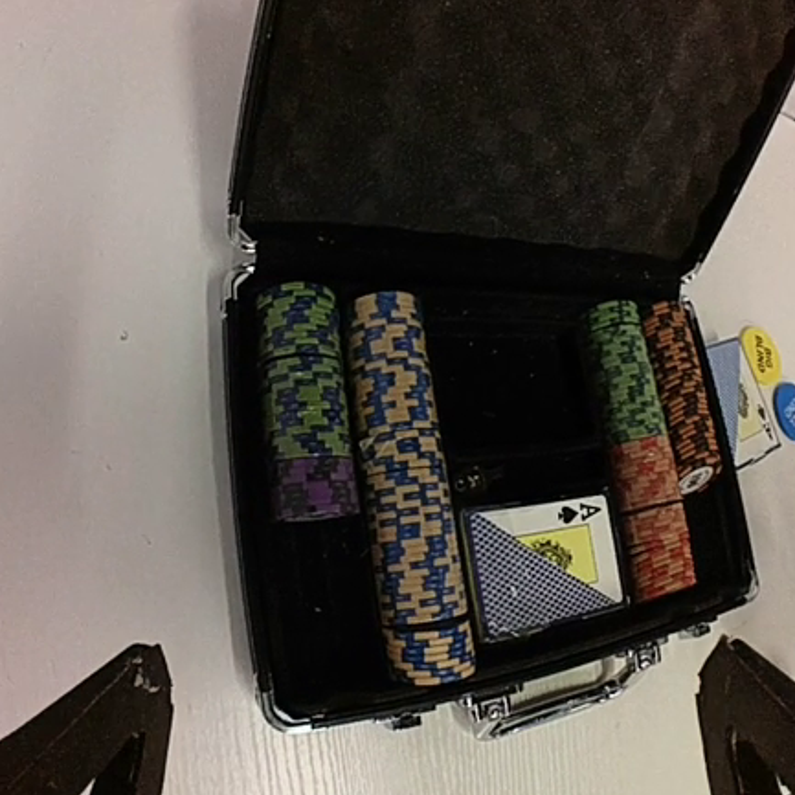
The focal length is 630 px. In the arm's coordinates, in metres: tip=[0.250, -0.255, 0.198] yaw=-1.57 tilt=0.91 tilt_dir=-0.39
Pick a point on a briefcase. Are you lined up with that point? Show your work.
Briefcase: pixel (502, 134)
Where the gripper would land if lowered straight down: (258, 634)
Gap right in the image ≈ 0.086 m
Gap up in the image ≈ 0.233 m
Image right, in the arm's axes = (cos(yaw), sin(yaw)) = (cos(-1.57), sin(-1.57)) = (0.001, -1.000)
Image up, in the arm's axes = (-sin(yaw), cos(yaw)) = (1.000, 0.001)
Move = gap right × image right + gap up × image up = 0.086 × (0.001, -1.000) + 0.233 × (1.000, 0.001) = (0.233, -0.086) m
Goal = tip + move = (0.250, -0.255) + (0.233, -0.086) = (0.483, -0.341) m
Length of the move = √(0.233² + (-0.086)²) = 0.248 m
Lined up (within 0.02 m)? 0.248 ≥ 0.02, so no
